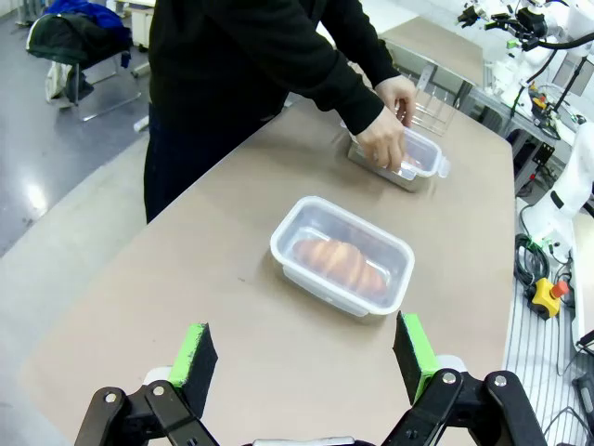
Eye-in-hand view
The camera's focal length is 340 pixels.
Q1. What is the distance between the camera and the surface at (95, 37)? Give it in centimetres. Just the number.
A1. 152

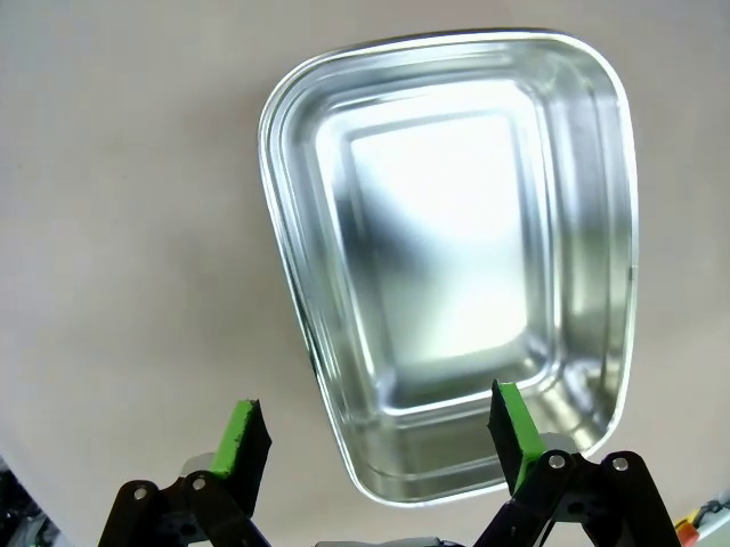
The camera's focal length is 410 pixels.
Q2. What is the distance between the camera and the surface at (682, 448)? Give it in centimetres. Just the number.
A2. 25

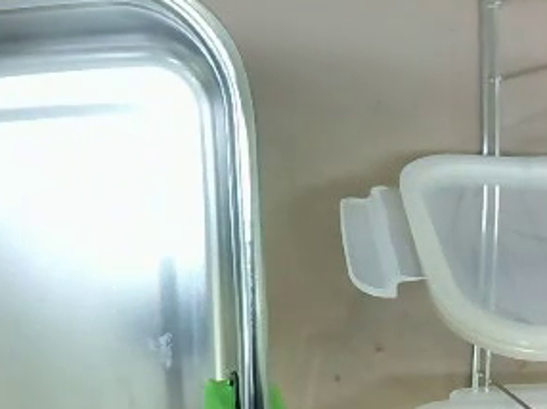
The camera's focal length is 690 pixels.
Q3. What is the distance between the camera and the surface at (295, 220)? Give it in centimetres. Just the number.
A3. 34

